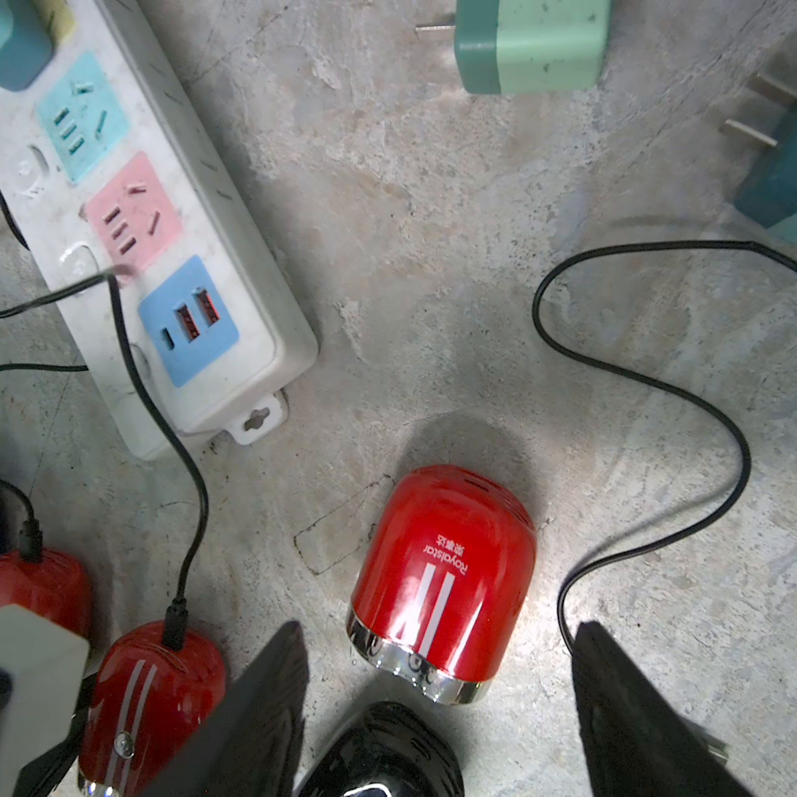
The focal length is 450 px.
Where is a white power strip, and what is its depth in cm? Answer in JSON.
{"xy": [105, 161], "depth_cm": 16.7}
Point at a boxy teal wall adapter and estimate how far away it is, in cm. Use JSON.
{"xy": [525, 45], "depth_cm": 13.5}
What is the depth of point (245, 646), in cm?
20.0
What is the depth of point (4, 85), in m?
0.17
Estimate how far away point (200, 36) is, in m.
0.19
